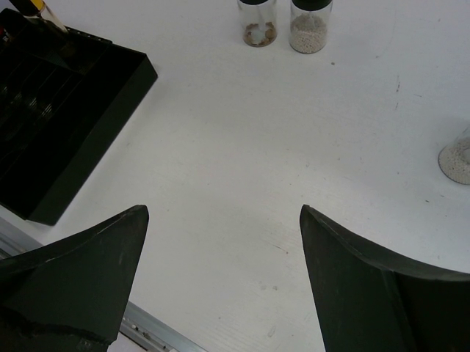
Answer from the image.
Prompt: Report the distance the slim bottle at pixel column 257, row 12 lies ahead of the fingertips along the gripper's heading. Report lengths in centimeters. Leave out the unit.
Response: 42.2

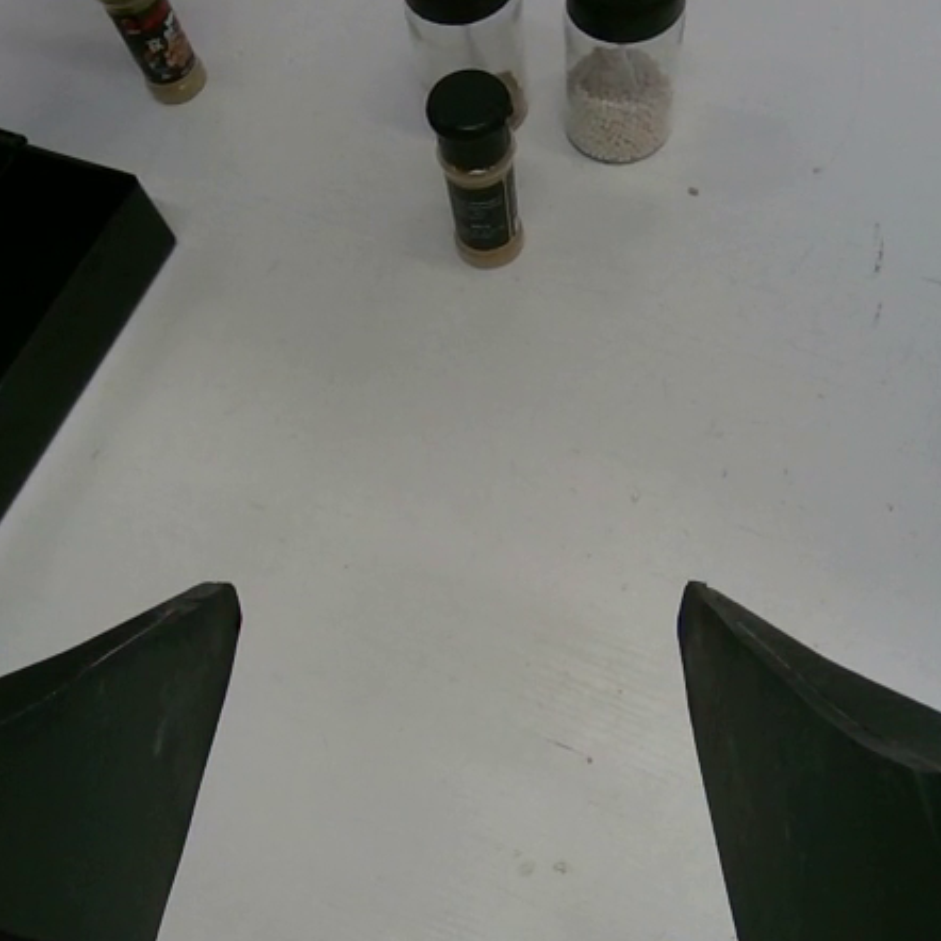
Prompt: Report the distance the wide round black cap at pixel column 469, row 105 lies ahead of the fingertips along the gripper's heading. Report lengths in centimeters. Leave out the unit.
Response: 31.5

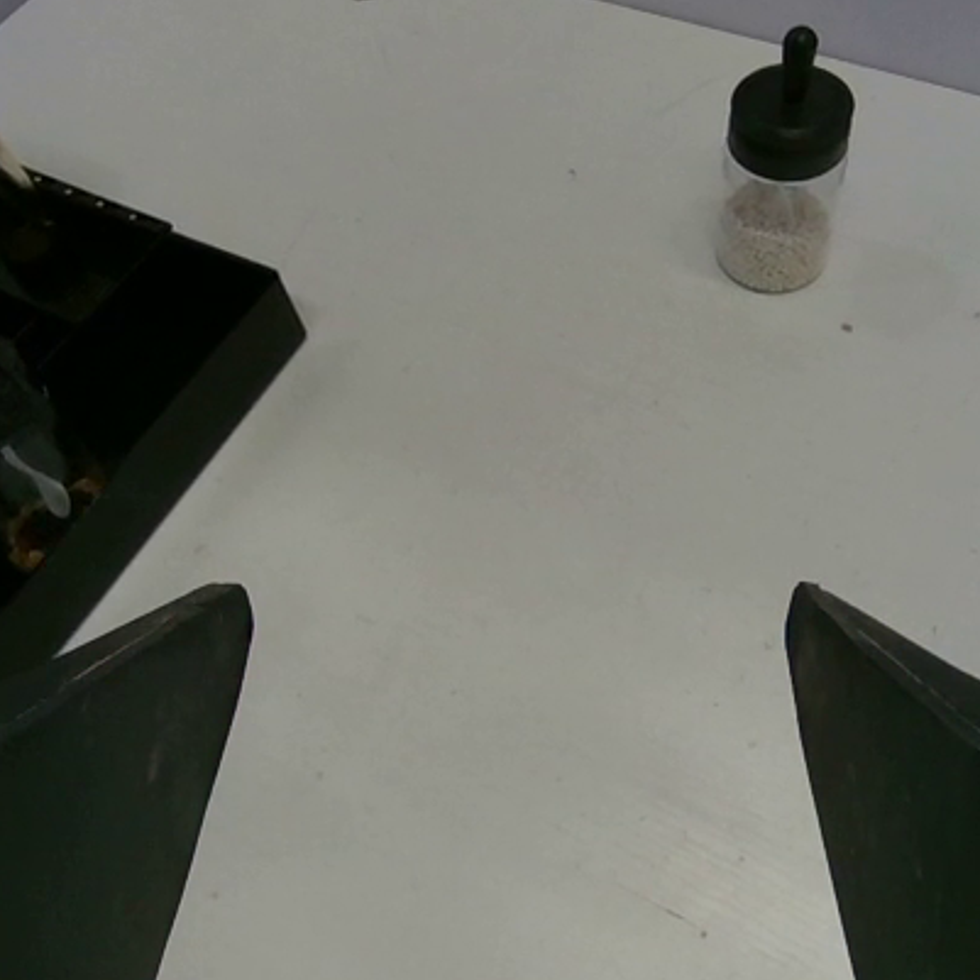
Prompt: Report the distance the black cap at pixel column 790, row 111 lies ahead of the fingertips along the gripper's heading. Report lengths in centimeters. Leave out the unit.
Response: 36.6

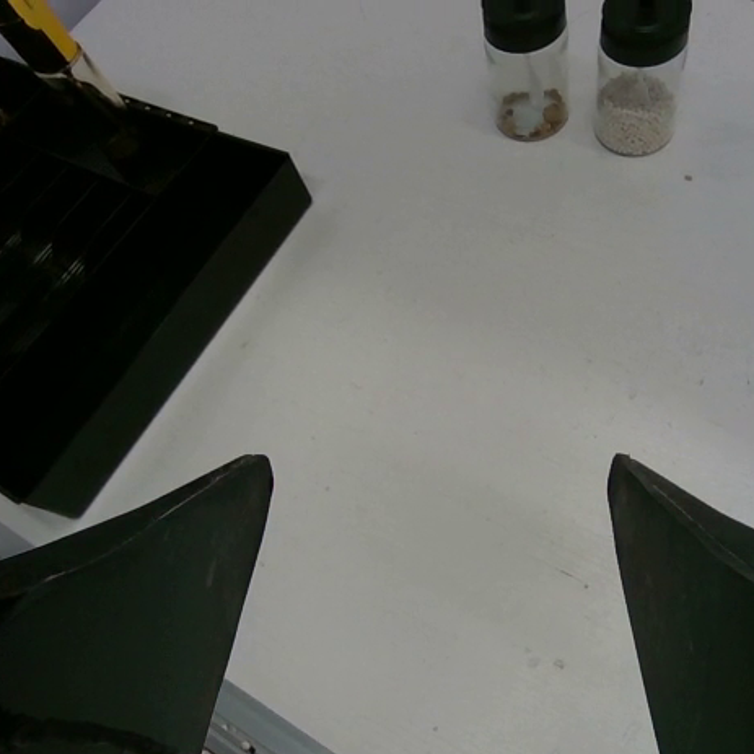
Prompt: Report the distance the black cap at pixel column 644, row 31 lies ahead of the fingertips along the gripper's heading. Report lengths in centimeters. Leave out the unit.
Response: 38.7

